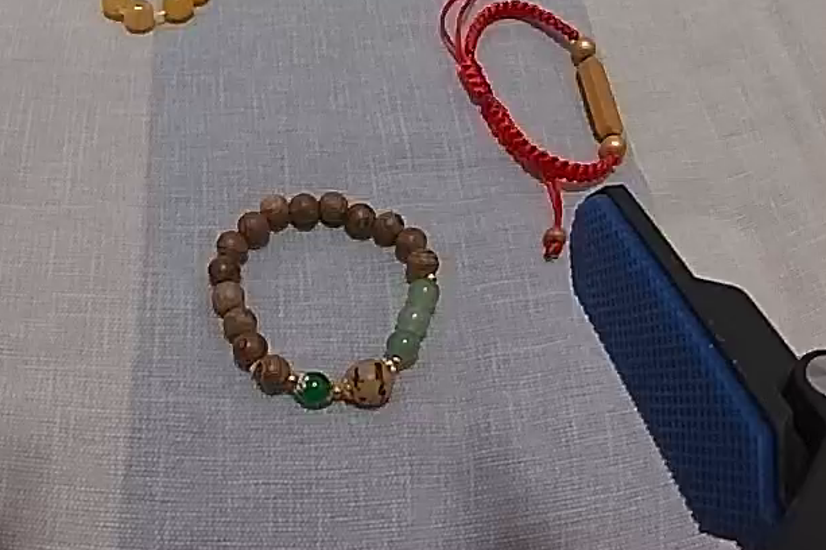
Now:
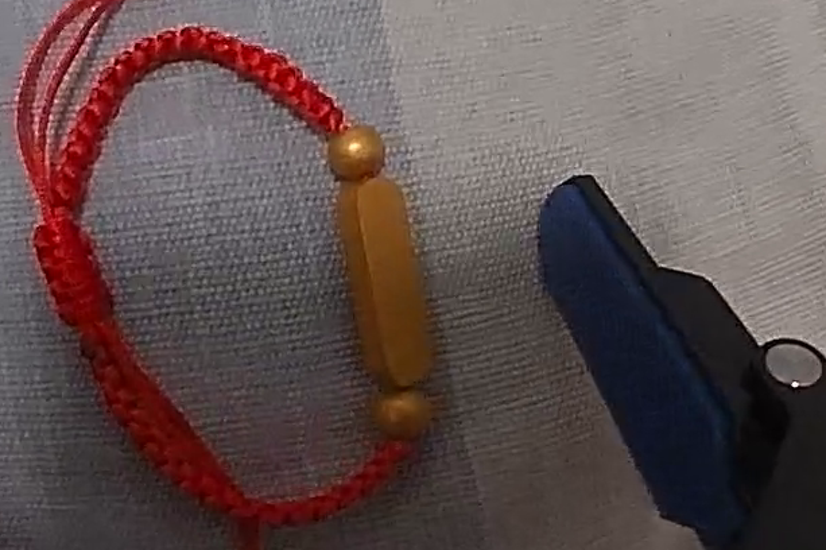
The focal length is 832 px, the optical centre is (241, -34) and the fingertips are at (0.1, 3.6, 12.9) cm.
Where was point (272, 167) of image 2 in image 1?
[548, 56]
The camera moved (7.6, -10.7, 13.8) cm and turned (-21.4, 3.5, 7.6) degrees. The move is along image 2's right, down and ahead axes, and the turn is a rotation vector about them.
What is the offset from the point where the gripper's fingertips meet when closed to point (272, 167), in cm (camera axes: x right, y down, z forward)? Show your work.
In image 1: (548, 56)
Lens distortion: large, but it has little effect on this depth
With the camera's turn undone = (548, 56) rotated by (21.4, -3.5, -7.6) degrees = (490, -298)
Shift in y = -298 - 167 = -465 px
Pixels from centre = -298 - (-34) = -264 px
Depth = (focal length * move down - pixels from centre * move ahead) / shift = (832 * (-10.7) - (-264) * 13.8) / (-465) = (-8902.4 - (-3643.2)) / (-465) = -5259.2 / (-465) = 11.3 cm
Right of the camera = (x - centre x) * depth / focal length = (272 - 241) * 11.3 / 832 = 0.4 cm
Down from the camera = (y - centre y) * depth / focal length = (167 - (-34)) * 11.3 / 832 = 2.7 cm
Offset = (right, down, depth) - fingertips = (0.4, 2.7, 11.3) - (0.1, 3.6, 12.9) = (0.3, -0.9, -1.6) cm
If I closed now, would that point be between the fingertips? maybe
